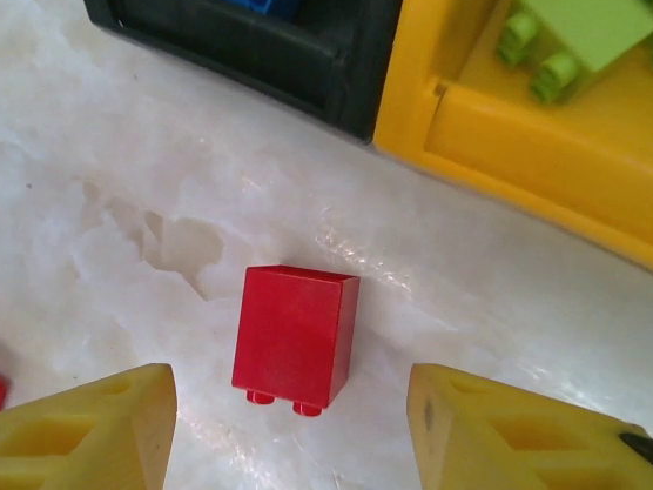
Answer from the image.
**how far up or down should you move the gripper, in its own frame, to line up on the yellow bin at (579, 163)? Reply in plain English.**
Shift 3.5 cm up.

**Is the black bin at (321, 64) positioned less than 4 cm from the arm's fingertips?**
no

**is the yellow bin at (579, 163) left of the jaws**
no

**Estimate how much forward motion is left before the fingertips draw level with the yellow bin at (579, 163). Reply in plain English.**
3.6 cm ahead.

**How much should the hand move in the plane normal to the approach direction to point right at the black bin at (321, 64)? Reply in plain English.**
It's 0.9 cm right and 5.3 cm up in the gripper's frame.

